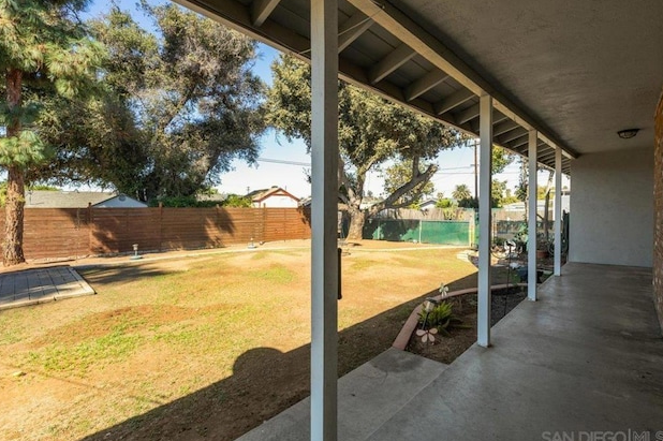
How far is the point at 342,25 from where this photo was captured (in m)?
1.98

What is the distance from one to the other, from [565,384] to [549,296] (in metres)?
2.78

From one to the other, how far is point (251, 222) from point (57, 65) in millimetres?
8209

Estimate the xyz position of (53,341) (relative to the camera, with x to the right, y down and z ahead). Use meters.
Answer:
(-3.09, 1.35, 3.53)

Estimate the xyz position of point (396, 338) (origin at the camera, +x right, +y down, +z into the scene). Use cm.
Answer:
(70, 127, 348)

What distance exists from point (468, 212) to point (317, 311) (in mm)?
14727

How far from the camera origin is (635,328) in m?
3.47

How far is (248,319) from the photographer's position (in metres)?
4.33

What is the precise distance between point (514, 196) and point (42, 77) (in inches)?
1354

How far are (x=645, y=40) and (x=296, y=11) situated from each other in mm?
2292

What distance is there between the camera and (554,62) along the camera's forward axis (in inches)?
97.0

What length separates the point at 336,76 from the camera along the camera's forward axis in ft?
4.87

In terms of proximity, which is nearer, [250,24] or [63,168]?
[250,24]

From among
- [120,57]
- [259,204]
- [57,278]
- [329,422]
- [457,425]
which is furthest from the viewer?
[259,204]

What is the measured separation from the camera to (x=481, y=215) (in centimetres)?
318

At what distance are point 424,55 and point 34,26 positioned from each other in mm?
9423

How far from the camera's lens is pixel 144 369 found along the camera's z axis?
294 cm

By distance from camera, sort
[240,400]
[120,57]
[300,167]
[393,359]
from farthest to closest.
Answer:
1. [300,167]
2. [120,57]
3. [393,359]
4. [240,400]

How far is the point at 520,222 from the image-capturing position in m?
12.7

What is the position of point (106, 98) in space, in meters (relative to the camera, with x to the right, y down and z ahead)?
(-7.87, -4.28, 11.16)

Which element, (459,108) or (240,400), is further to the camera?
(459,108)

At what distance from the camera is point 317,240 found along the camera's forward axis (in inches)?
58.3

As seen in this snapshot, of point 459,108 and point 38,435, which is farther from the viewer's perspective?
point 459,108
